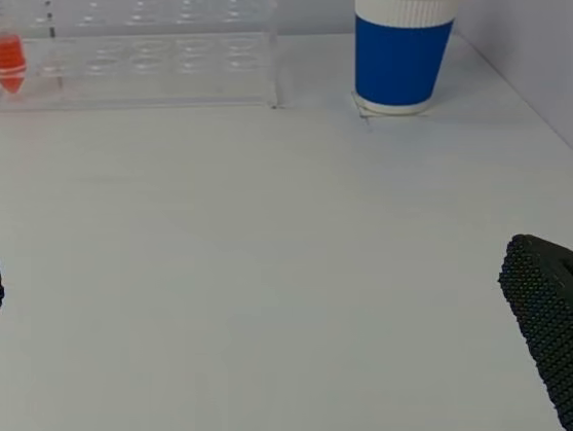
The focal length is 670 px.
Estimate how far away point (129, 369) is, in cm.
30.2
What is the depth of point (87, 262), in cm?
36.7
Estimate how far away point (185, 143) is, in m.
0.476
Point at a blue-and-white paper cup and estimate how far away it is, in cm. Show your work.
Pixel: (403, 21)
Edges: (355, 40), (448, 40)
Apparent size = 448 - 355 = 93 px
Actual size ≈ 6.4 cm
Distance from the camera = focal length * actual size / apparent size = 670 * 6.4 / 93 = 46.1 cm
